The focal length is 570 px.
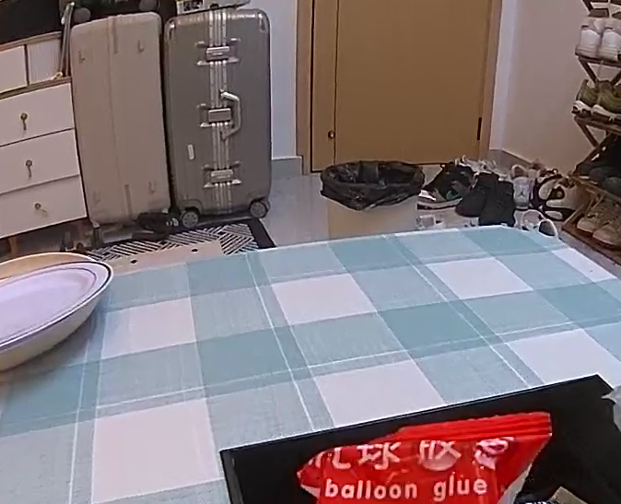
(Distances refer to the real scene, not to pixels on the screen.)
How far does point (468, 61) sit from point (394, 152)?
1.843ft

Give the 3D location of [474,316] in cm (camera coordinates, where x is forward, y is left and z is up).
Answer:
(44.1, -13.2, -5.0)

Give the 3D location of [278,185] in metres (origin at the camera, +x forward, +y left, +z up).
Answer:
(2.351, 0.135, 0.278)

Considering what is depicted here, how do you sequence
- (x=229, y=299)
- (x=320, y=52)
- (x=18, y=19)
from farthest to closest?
(x=320, y=52) → (x=18, y=19) → (x=229, y=299)

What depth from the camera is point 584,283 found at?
1.630 feet

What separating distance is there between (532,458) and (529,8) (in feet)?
8.64

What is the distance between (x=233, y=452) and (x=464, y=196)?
6.241ft

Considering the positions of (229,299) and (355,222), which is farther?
(355,222)

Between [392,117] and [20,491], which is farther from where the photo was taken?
[392,117]

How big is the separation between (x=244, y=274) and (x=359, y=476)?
420 mm

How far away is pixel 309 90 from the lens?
2387 mm

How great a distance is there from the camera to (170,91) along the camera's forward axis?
178.0 cm

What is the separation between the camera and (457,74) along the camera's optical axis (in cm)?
250.4

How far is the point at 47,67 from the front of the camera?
166.7cm

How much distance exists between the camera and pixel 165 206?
192.9 centimetres

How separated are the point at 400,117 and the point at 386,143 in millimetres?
136

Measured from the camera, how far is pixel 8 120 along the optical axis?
1663 mm

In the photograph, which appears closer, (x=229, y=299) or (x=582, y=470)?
(x=582, y=470)

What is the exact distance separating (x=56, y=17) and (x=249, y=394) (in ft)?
5.89

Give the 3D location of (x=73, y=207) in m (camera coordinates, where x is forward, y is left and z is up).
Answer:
(1.835, 0.816, 0.186)

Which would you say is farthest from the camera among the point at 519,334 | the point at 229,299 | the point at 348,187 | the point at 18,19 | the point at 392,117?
the point at 392,117

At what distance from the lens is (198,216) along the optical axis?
1.96m

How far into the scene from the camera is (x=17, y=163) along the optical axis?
172.0cm
